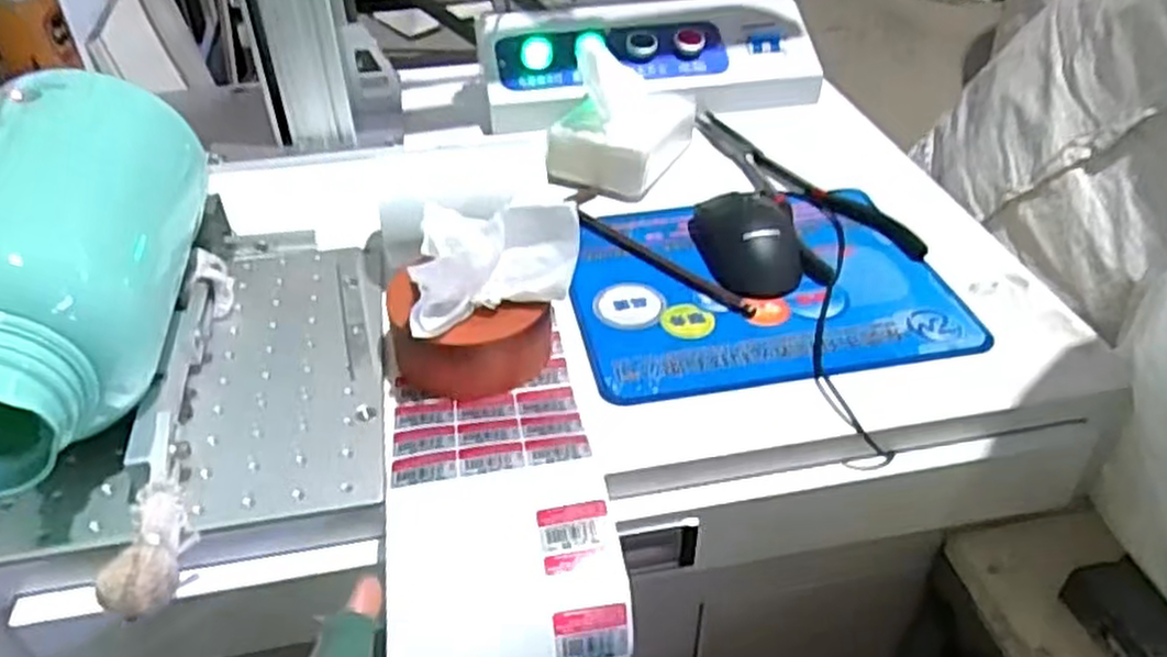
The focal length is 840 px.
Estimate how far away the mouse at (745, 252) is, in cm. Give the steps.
Opposite edges: (695, 245), (801, 245)
Actual size ≈ 7.7 cm
Apparent size = 801 − 695 = 106 px
Distance = focal length × actual size ÷ apparent size = 840 × 7.7 ÷ 106 = 61.0 cm
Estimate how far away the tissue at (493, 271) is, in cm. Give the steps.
Opposite edges: (407, 269), (575, 269)
Actual size ≈ 9.9 cm
Apparent size = 575 − 407 = 168 px
Distance = focal length × actual size ÷ apparent size = 840 × 9.9 ÷ 168 = 49.5 cm
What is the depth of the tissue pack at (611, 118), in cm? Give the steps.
Opposite edges: (598, 36), (553, 182)
Actual size ≈ 12.9 cm
Apparent size = √((598 − 553)² + (182 − 36)²) = 153 px
Distance = focal length × actual size ÷ apparent size = 840 × 12.9 ÷ 153 = 70.8 cm
